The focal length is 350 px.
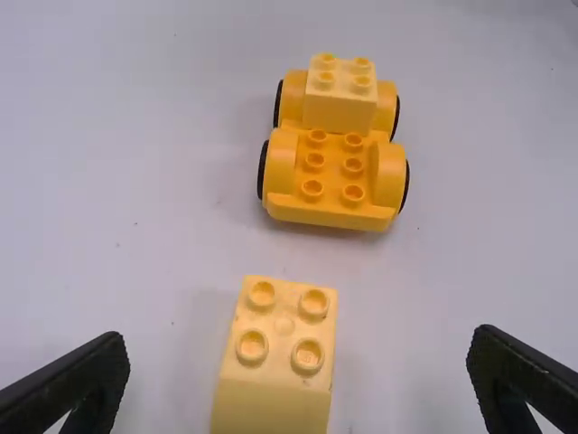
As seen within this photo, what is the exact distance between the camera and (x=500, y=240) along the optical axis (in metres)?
0.16

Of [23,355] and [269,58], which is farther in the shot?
[269,58]

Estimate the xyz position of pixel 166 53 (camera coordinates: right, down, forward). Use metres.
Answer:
(-0.087, -0.111, 0.233)

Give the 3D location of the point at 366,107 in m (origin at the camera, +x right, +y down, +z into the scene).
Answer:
(0.030, -0.049, 0.153)

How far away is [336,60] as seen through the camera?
0.17 m

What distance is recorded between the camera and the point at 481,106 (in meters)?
0.23

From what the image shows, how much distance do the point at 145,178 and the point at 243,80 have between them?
9.6 centimetres

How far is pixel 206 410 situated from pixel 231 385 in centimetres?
2.3

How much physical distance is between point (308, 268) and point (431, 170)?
0.09 metres

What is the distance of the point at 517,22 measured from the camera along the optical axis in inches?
12.49

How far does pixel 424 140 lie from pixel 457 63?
0.341 ft

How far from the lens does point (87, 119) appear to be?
185 mm

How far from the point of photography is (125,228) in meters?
0.15

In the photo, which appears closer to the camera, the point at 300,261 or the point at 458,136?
the point at 300,261

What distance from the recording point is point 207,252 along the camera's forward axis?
0.14 m

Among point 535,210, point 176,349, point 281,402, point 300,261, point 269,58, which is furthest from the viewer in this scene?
point 269,58

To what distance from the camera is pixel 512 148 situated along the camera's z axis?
0.20m
